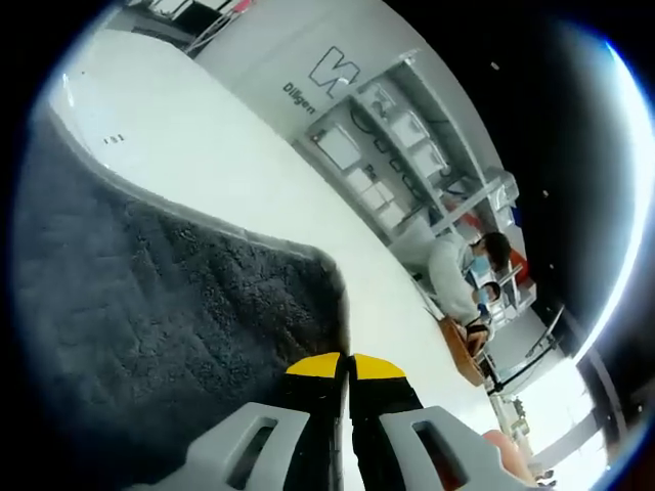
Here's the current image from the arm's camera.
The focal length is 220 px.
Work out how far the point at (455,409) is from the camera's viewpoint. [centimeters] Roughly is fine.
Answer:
It's about 34 cm away.
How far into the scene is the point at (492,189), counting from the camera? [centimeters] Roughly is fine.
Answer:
That's 177 cm.
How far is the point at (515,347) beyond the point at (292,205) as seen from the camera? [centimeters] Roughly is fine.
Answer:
The point at (515,347) is 328 cm farther back.
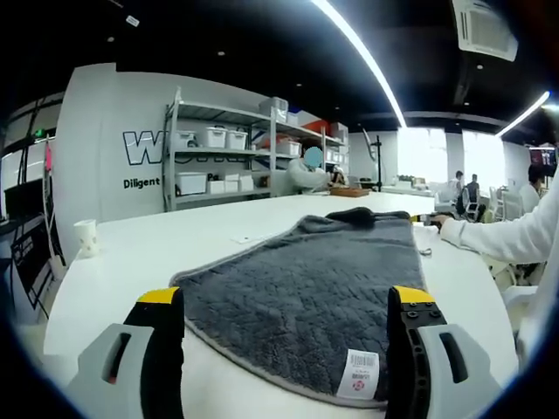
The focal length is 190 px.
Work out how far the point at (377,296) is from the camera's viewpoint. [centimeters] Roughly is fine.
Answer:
It's about 20 cm away.
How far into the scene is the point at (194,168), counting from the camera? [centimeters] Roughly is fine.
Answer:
That's 246 cm.
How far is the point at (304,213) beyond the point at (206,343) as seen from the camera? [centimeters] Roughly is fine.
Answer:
The point at (304,213) is 66 cm farther back.
